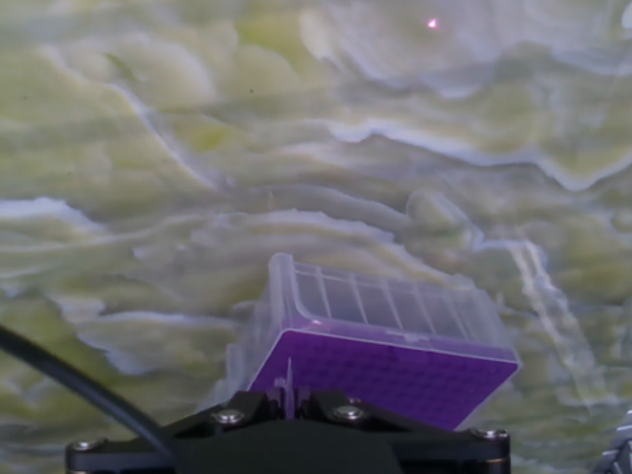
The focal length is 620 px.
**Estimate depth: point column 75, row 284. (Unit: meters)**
That's 0.280 meters.

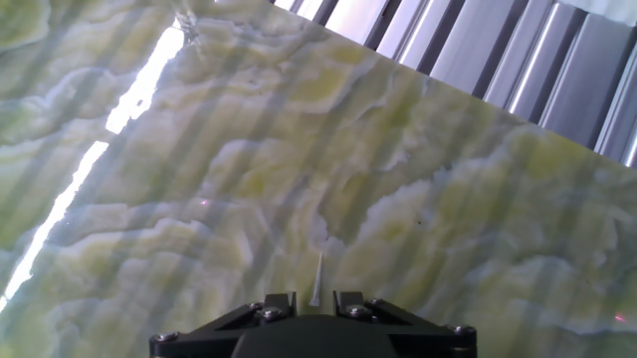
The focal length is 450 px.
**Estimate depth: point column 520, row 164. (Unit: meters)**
That's 0.288 meters.

